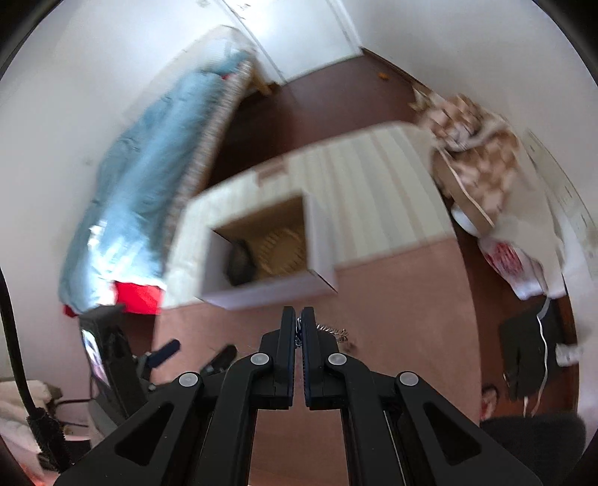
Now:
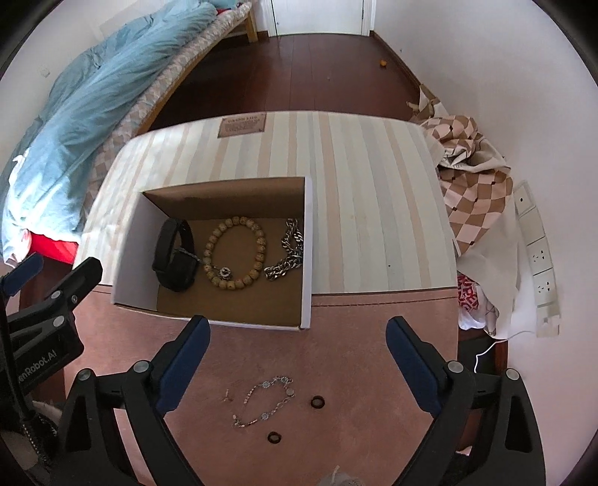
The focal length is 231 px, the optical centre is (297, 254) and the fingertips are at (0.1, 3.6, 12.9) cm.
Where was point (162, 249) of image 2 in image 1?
[228, 262]
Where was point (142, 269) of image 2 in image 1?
[218, 282]
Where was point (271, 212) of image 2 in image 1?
[299, 221]
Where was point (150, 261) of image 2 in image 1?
[223, 273]
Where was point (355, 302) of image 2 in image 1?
[367, 264]
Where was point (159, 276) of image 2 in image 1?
[229, 280]
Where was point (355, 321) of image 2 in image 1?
[369, 278]
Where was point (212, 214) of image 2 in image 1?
[261, 232]
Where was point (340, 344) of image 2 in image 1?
[360, 297]
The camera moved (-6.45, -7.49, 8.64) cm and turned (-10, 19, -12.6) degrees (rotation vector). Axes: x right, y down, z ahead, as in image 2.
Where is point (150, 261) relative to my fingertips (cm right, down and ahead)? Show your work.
In image 1: (223, 273)
Lens distortion: large, but it mostly cancels out here
Corrected for the turn = (223, 273) rotated by (10, -19, 12.6) degrees = (126, 203)
Shift in y = 203 - 261 = -58 px
Pixels from centre = 203 - 254 = -51 px
Depth = (focal length * move down - pixels from centre * move ahead) / shift = (231 * (-7.49) - (-51) * 8.64) / (-58) = (-1730.19 - (-440.64)) / (-58) = -1289.55 / (-58) = 22.2 cm
Right of the camera ~ -16.5 cm
Down from the camera ~ 0.8 cm
From the fingertips = (right, down, depth) - fingertips = (-16.5, 0.8, 22.2) - (0.1, 3.6, 12.9) = (-16.6, -2.8, 9.3) cm
Is that point where the fingertips would close? no
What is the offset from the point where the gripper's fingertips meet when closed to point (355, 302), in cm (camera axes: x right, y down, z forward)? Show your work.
In image 1: (367, 264)
Lens distortion: small
Corrected for the turn = (367, 264) rotated by (10, -19, 12.6) degrees = (290, 230)
Shift in y = 230 - 302 = -72 px
Pixels from centre = 230 - 254 = -24 px
Depth = (focal length * move down - pixels from centre * move ahead) / shift = (231 * (-7.49) - (-24) * 8.64) / (-72) = (-1730.19 - (-207.36)) / (-72) = -1522.83 / (-72) = 21.2 cm
Right of the camera ~ 5.6 cm
Down from the camera ~ 4.5 cm
From the fingertips = (right, down, depth) - fingertips = (5.6, 4.5, 21.2) - (0.1, 3.6, 12.9) = (5.5, 0.9, 8.3) cm
Is that point where the fingertips would close? no
